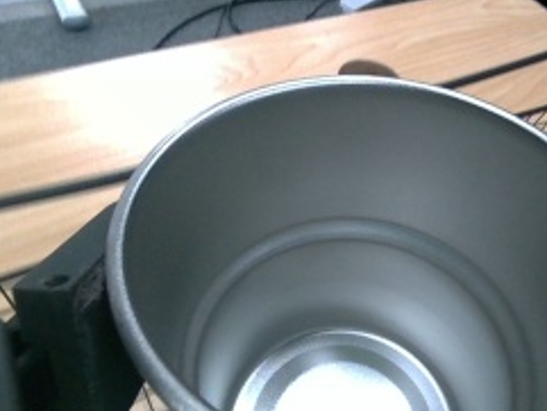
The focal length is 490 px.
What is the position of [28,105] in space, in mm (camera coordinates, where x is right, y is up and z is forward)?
(-150, 62, 331)

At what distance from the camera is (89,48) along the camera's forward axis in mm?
1448

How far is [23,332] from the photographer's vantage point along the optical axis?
0.073 m

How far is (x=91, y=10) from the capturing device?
1564 mm

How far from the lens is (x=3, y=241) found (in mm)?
272

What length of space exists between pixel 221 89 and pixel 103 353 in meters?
0.298

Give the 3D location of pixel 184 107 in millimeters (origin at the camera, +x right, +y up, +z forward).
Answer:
(-57, 64, 341)

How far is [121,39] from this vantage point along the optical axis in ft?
4.887

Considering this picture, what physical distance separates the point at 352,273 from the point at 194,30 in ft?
5.062

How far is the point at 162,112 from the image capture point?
33.7 centimetres

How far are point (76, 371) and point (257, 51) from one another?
0.348 m

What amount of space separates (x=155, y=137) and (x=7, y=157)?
0.081m

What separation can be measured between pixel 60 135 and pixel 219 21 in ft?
4.506

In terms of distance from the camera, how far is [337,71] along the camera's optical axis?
383mm

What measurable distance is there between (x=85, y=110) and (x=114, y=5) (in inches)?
55.82

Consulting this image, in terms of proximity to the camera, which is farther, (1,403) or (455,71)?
(455,71)

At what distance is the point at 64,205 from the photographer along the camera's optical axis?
0.941 ft

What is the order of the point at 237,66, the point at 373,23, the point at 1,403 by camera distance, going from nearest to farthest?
the point at 1,403
the point at 237,66
the point at 373,23

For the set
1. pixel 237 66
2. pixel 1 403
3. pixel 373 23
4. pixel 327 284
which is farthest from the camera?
pixel 373 23

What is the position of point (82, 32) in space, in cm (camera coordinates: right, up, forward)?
(-53.0, 48.6, 149.4)

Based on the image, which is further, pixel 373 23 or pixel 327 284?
pixel 373 23

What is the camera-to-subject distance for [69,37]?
147.4cm

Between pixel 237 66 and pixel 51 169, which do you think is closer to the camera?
pixel 51 169
